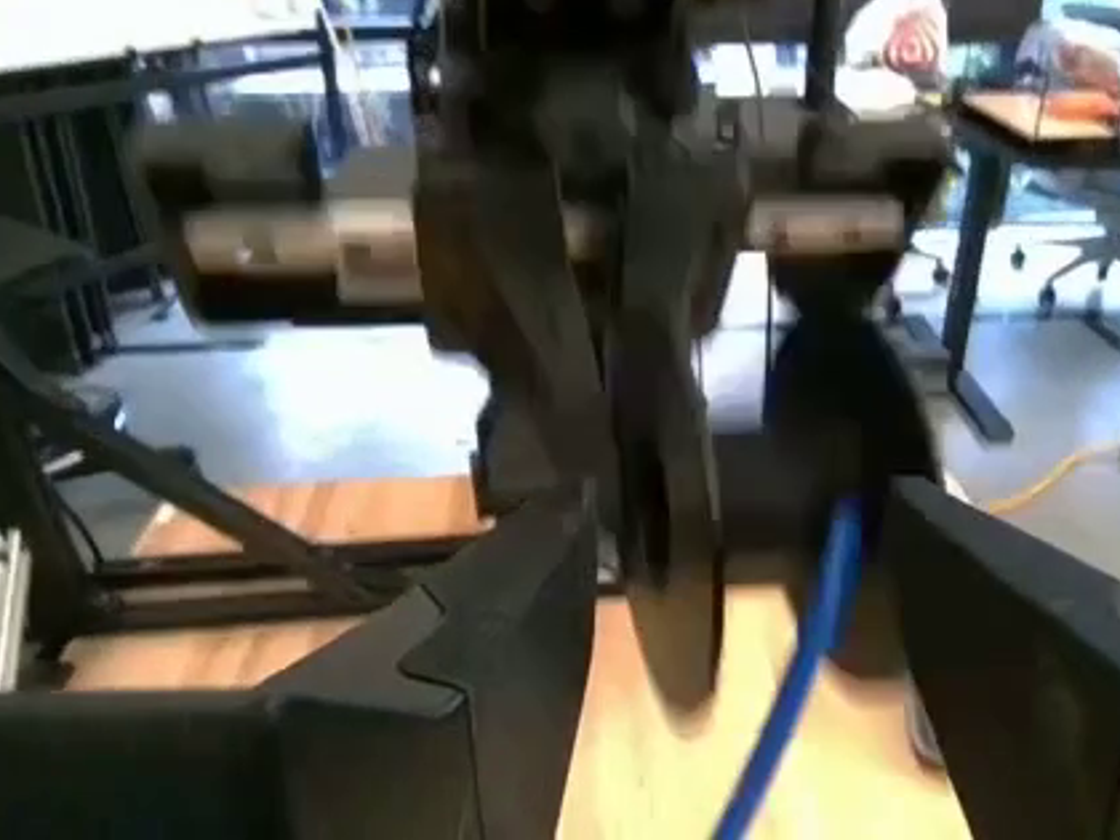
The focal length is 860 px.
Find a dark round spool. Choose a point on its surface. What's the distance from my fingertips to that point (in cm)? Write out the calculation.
Where the fingertips would meet: at (746, 510), depth ≈ 10.9 cm
Dark round spool: at (846, 425), depth ≈ 14.0 cm
Ahead = object depth - fingertip depth = 14.0 - 10.9 = 3.1 cm
Right of the fingertips ≈ 1.9 cm
Down from the fingertips ≈ -0.8 cm
Total distance = √(ahead² + right² + down²) = √(3.1² + 1.9² + (-0.8)²) = 3.7 cm
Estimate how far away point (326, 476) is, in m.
2.203
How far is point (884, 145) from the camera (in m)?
0.216
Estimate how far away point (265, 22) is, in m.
2.875
